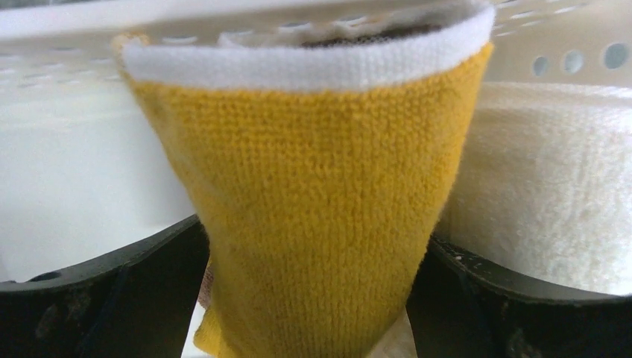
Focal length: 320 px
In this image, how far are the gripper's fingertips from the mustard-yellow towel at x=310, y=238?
3.0 inches
